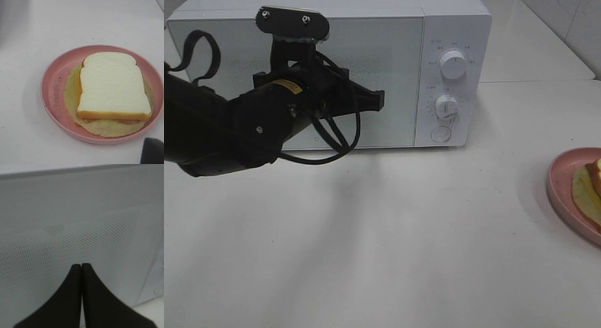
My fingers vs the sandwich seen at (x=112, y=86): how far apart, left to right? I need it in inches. right by 3.0
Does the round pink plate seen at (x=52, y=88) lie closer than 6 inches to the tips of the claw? No
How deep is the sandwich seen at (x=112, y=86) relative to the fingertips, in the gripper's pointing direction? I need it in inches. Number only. 10.6
